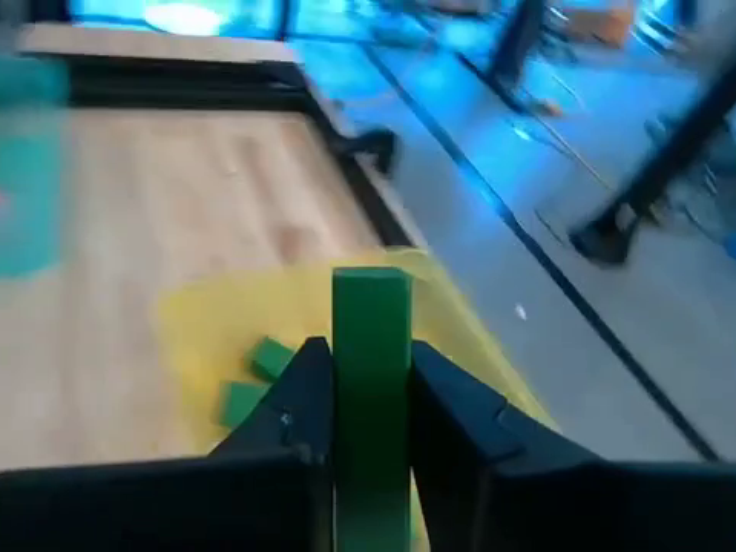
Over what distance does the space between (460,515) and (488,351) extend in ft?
0.85

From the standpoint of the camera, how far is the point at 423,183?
7.463 ft

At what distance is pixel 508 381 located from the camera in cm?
30.8

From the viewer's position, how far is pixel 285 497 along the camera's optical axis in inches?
1.41

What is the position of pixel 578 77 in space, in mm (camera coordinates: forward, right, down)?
(3647, 1506, -1424)

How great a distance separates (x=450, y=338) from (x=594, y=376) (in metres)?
1.61

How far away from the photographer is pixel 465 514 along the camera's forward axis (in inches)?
2.74

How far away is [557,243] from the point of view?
222.2 cm

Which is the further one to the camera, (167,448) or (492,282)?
(492,282)

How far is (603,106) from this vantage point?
338.4 centimetres

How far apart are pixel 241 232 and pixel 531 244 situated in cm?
193.8

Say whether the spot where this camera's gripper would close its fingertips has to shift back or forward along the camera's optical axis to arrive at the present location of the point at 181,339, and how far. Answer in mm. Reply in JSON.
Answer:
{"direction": "forward", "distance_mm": 213}

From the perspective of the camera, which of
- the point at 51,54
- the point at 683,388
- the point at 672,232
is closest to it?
the point at 51,54

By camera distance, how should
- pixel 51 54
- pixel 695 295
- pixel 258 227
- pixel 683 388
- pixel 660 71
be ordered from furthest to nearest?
1. pixel 660 71
2. pixel 695 295
3. pixel 683 388
4. pixel 51 54
5. pixel 258 227

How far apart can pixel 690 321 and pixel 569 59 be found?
2527 millimetres

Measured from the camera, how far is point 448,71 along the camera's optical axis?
316.8 centimetres

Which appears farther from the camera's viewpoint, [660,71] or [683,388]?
[660,71]

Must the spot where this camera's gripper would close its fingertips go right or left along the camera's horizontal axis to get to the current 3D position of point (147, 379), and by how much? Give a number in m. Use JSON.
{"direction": "left", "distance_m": 0.139}

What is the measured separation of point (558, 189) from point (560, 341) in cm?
102.6

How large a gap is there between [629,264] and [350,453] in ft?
8.12

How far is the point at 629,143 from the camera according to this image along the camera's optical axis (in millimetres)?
3069

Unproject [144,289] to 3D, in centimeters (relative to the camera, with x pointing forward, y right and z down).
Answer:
(34.2, -15.7, 0.9)

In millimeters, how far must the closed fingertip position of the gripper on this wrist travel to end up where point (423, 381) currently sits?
24

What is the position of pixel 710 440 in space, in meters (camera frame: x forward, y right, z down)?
(1.686, 1.120, 0.541)

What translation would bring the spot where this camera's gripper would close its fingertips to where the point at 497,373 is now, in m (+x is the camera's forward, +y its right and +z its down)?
(0.206, 0.076, 0.042)

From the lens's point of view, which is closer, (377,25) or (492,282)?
(492,282)

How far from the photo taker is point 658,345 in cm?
194.5
